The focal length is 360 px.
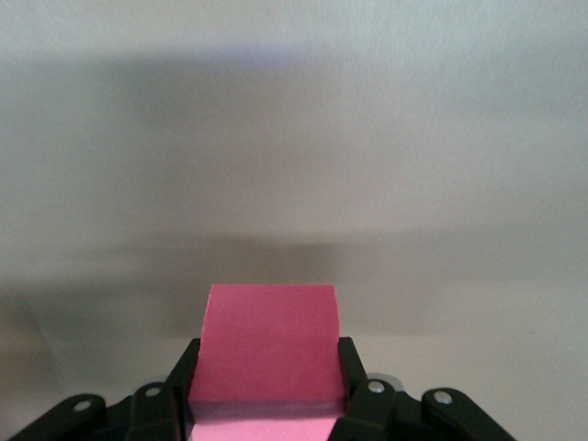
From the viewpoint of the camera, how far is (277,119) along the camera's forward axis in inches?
7.30

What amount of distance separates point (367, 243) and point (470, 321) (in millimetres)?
99

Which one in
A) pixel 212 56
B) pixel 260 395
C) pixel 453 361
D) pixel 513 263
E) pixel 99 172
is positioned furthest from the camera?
pixel 453 361

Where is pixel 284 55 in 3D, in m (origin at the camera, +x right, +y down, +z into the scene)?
(-0.006, -0.081, 0.172)

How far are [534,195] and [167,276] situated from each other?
227 millimetres

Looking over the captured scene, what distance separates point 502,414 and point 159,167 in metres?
0.321

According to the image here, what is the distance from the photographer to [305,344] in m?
0.140

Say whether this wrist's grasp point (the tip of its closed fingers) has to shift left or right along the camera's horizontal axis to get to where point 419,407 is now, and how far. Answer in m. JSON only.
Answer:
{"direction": "right", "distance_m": 0.049}

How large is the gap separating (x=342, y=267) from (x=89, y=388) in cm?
22.4

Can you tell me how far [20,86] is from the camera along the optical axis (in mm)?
179

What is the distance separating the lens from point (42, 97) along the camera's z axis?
18.1cm

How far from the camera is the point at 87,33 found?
0.552 feet

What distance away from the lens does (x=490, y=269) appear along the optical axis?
0.226 metres

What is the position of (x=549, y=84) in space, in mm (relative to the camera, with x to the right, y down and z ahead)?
(127, -69, 177)

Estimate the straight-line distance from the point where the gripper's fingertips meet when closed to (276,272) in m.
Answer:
0.070

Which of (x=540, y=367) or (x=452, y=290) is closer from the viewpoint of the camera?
(x=452, y=290)

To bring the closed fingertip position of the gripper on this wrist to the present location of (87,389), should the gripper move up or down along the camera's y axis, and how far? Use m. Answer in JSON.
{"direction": "down", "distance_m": 0.072}

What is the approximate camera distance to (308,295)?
163 millimetres

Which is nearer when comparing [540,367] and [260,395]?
[260,395]

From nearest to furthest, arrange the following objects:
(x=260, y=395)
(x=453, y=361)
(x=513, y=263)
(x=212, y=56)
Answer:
1. (x=260, y=395)
2. (x=212, y=56)
3. (x=513, y=263)
4. (x=453, y=361)

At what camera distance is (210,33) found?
0.168 m

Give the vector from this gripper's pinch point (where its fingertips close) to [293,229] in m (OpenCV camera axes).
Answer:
(0.009, -0.055, 0.050)

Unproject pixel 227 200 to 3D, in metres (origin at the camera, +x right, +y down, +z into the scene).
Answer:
(-0.040, -0.012, 0.206)

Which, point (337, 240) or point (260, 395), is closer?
point (260, 395)

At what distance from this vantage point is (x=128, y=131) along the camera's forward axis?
18.8 cm

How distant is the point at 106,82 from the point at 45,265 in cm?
12.8

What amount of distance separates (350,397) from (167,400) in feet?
0.193
